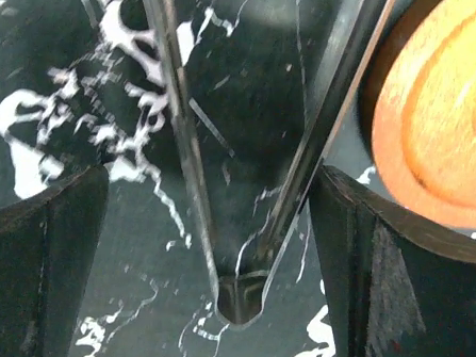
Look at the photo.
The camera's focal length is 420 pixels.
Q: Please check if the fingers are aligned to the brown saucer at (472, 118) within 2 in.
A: no
